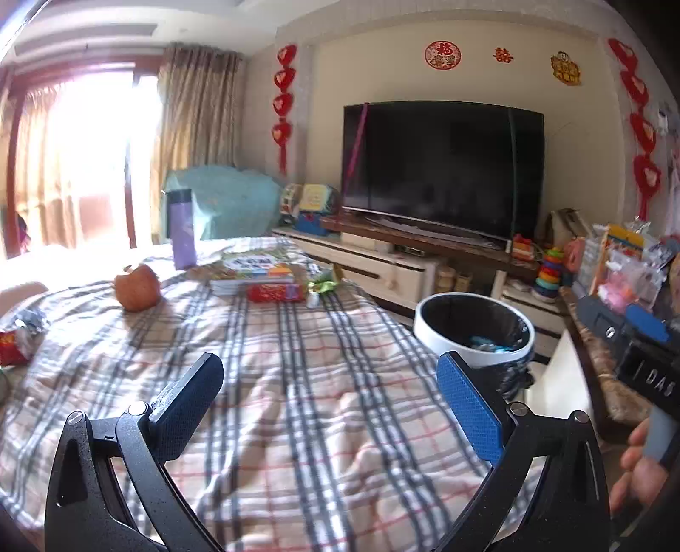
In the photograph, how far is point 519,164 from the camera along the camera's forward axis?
90.5 cm

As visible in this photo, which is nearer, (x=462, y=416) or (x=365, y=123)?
(x=462, y=416)

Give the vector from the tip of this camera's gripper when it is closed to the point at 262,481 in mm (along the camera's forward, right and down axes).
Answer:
(25, -51, 124)

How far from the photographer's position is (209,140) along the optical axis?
2.203 metres

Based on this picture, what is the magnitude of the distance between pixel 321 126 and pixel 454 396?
6.988 ft

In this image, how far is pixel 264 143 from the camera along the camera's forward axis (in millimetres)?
2262

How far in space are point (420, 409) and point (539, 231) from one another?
1385 mm

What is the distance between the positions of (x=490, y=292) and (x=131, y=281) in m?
1.482

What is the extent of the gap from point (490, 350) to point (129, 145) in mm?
2847

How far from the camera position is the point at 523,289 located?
38.26 inches

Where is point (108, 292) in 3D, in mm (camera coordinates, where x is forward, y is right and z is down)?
(409, -460, 28)

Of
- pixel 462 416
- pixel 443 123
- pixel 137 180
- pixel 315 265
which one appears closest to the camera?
pixel 462 416

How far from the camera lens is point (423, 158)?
4.110 feet

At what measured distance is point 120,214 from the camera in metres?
2.013

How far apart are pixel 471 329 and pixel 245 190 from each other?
6.050ft

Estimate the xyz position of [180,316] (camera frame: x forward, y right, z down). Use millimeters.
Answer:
(372, -235, 59)

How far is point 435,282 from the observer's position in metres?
1.251

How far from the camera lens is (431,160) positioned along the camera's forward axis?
122.6 cm

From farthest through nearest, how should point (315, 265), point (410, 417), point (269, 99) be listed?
point (269, 99) → point (315, 265) → point (410, 417)

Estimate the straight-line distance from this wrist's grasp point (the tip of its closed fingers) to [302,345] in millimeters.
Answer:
207

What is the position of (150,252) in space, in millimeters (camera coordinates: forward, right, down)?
(653, -527, -80)

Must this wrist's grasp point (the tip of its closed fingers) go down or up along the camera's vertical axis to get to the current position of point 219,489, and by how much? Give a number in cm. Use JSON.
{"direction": "down", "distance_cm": 12.6}

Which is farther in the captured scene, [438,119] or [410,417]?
[438,119]

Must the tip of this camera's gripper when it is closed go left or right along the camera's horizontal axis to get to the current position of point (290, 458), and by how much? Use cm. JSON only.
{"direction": "left", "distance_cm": 3.1}

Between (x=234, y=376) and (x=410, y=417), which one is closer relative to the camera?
(x=410, y=417)

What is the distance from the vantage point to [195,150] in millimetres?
2126

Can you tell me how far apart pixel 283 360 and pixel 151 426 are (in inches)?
9.79
